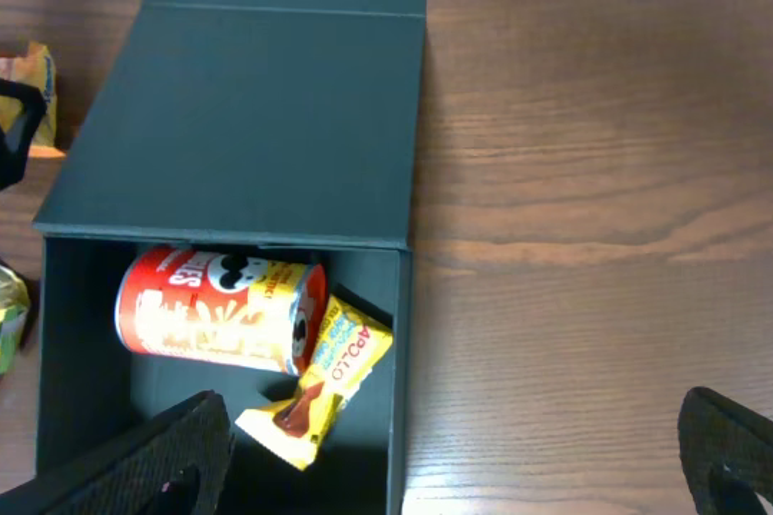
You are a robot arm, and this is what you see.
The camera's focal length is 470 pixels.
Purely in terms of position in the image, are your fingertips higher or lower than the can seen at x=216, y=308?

Lower.

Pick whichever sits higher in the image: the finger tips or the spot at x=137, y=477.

The finger tips.

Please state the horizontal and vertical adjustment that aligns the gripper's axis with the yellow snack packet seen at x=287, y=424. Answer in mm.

Left by 104mm and down by 152mm.

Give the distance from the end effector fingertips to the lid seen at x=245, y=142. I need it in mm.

Approximately 240mm.

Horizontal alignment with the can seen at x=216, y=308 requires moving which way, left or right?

Left.

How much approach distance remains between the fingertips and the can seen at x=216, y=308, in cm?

Approximately 15.0cm.

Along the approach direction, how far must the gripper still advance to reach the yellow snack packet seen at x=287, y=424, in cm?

Approximately 15.4cm.

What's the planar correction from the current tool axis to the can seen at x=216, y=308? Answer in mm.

Left by 130mm and down by 63mm.

